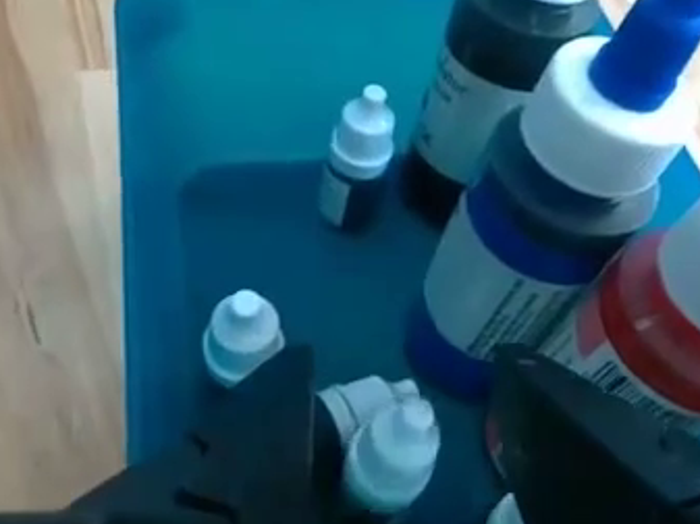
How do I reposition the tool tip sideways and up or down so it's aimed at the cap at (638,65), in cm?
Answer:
Right by 3.5 cm, up by 4.6 cm.
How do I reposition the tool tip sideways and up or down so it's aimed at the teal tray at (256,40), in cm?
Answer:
Left by 3.6 cm, up by 4.5 cm.
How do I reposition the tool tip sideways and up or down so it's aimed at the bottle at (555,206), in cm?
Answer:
Right by 2.7 cm, up by 2.0 cm.
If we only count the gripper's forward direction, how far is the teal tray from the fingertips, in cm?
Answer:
Around 9.8 cm.
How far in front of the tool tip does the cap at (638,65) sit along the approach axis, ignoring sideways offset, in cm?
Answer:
Around 1.5 cm.
